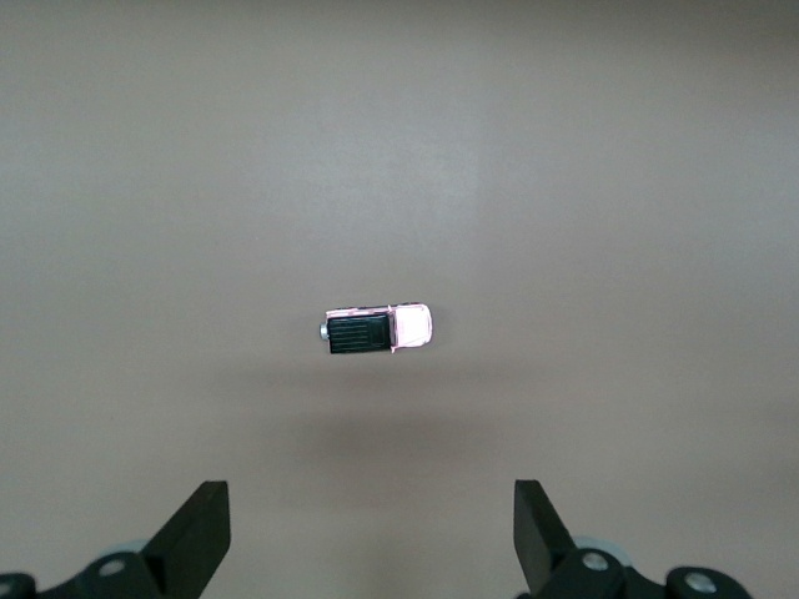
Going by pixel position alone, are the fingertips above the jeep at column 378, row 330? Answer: no
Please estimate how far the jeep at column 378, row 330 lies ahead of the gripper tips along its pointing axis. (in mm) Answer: 398
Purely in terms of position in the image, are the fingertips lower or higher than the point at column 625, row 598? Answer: higher
